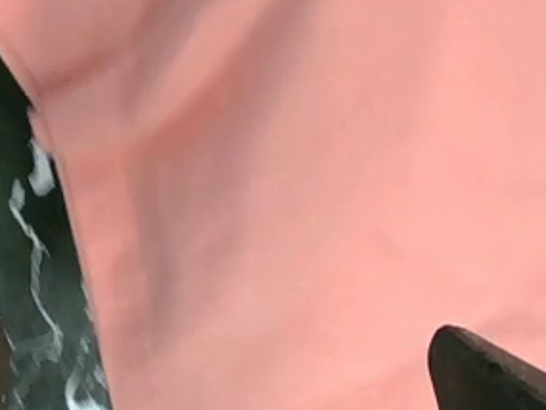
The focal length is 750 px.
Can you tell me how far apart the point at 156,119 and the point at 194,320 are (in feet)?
0.292

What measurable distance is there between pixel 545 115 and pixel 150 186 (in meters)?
0.195

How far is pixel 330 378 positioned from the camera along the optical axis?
349 millimetres

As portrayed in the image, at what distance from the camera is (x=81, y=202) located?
0.308 metres

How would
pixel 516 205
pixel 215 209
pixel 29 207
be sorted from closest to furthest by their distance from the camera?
1. pixel 29 207
2. pixel 215 209
3. pixel 516 205

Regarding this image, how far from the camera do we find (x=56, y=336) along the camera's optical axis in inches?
12.16

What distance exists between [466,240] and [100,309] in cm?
17.6

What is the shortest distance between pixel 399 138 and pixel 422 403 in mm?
129

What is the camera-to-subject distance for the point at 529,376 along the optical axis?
116 millimetres

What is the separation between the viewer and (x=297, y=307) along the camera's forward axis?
0.341 metres

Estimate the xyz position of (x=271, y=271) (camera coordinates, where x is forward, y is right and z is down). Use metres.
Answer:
(0.336, -0.001, 0.030)

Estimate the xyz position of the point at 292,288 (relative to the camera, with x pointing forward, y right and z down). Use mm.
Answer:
(340, 8, 38)

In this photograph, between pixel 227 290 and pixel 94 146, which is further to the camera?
pixel 227 290

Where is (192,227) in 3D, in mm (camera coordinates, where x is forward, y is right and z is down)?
(323, -35, 10)

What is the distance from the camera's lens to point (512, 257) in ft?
1.228

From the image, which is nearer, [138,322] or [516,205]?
[138,322]

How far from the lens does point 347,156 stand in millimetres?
343

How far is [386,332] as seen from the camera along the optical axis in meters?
0.356

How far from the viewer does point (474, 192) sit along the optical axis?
365 millimetres

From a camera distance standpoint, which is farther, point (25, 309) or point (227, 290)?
point (227, 290)

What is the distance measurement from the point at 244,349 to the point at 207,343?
17 mm

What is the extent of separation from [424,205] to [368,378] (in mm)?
86

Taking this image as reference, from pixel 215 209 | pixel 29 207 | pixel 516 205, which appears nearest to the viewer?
pixel 29 207
